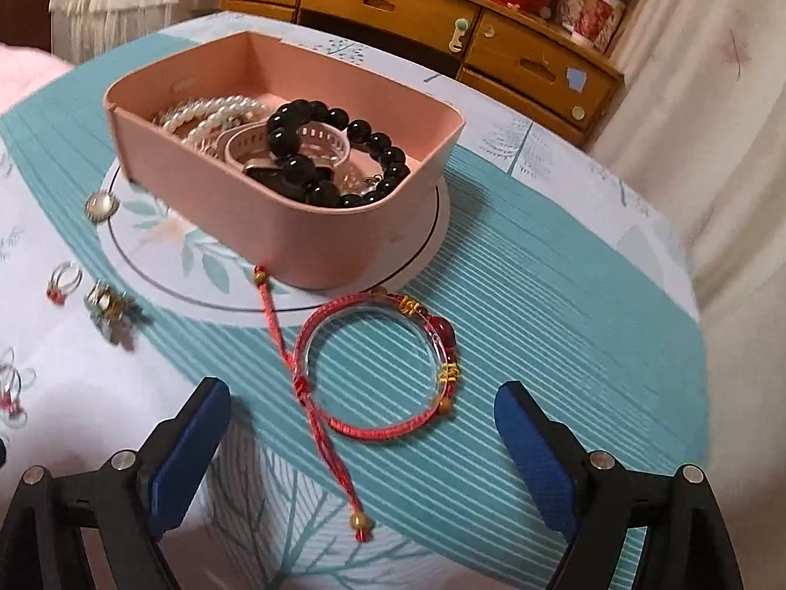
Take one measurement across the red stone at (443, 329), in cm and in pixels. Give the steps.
Real span ≈ 1.7 cm
Endpoints: (435, 315), (454, 346)
Span in the image = sqrt((454 - 435)^2 + (346 - 315)^2) = 36 px
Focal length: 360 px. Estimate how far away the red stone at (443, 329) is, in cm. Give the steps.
Depth = focal length * real span / span in the image = 360 * 1.7 / 36 = 17.0 cm
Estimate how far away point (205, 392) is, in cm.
10.3
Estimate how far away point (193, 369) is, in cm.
13.4
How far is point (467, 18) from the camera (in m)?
0.70
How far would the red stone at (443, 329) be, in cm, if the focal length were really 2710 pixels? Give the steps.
Depth = focal length * real span / span in the image = 2710 * 1.7 / 36 = 128.0 cm
